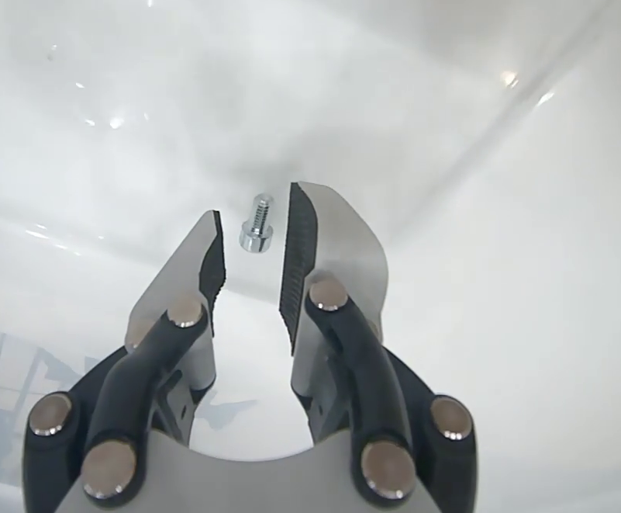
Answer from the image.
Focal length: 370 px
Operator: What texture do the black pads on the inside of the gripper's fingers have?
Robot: The black pads have a ridged, serrated texture.
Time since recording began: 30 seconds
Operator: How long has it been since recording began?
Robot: 30 seconds
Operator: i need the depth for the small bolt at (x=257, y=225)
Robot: 0.150 metres
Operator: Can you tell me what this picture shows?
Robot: A two-fingered robotic gripper is open around a small silver bolt on a shiny white surface.
